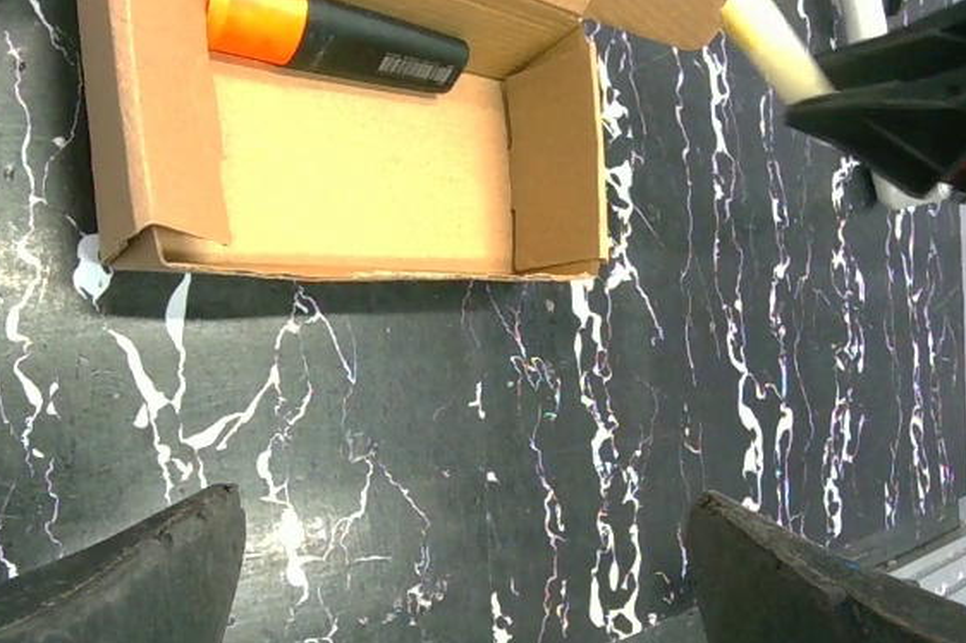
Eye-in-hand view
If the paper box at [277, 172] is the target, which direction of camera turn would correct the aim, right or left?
Left

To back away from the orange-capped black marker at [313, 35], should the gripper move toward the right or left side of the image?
Right

